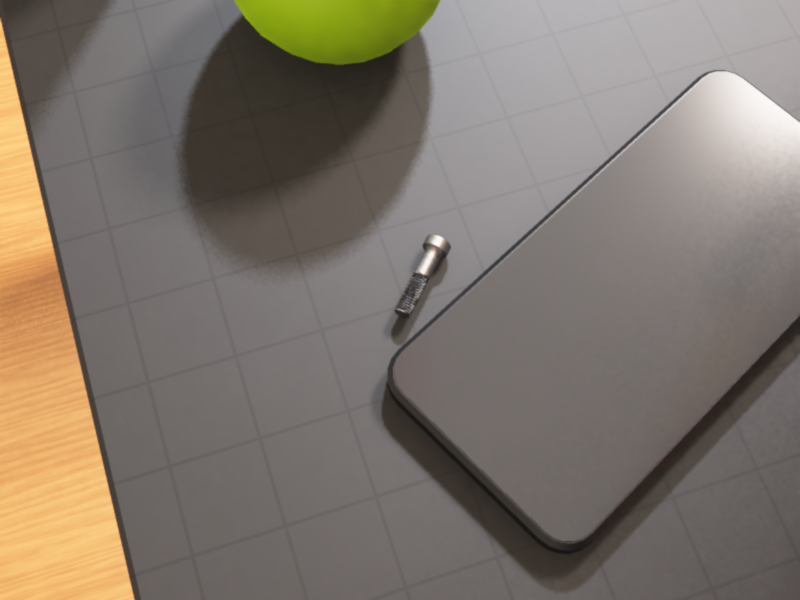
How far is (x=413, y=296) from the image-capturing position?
30.7 cm

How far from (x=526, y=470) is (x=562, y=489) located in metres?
0.010

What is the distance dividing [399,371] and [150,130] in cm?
11.2

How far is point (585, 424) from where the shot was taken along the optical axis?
29.0 centimetres

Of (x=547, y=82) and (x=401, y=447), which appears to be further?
(x=547, y=82)

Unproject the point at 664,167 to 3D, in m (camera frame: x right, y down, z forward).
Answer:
(0.078, -0.039, 0.322)

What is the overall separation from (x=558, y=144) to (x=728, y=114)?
5.2cm

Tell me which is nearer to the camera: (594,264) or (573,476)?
(573,476)

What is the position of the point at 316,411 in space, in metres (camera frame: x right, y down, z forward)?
(-0.023, 0.031, 0.299)

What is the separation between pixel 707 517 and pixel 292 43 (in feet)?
0.577

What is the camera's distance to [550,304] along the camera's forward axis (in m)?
0.304

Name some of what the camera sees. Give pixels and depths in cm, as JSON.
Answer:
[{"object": "bolt", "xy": [422, 273], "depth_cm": 30.9}]

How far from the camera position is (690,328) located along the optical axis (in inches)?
11.86

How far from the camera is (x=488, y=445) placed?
0.287 metres

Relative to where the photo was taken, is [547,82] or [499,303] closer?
[499,303]

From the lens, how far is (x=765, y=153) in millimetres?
324

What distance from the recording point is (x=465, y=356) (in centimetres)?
29.7

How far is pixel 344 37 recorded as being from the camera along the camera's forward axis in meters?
0.308
